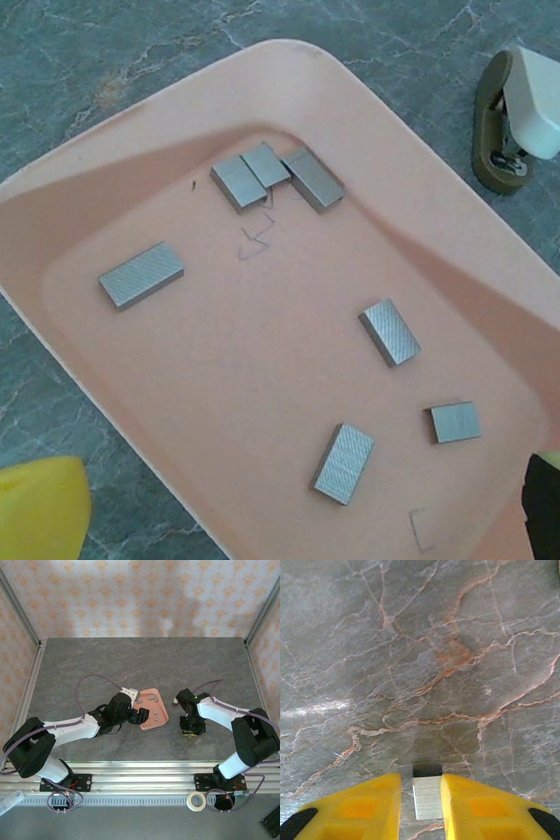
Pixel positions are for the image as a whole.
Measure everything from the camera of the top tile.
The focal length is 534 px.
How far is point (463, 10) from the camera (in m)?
0.28
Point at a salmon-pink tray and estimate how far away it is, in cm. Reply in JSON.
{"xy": [74, 184], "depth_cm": 15.7}
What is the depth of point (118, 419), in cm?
16.4
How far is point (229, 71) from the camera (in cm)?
17.5
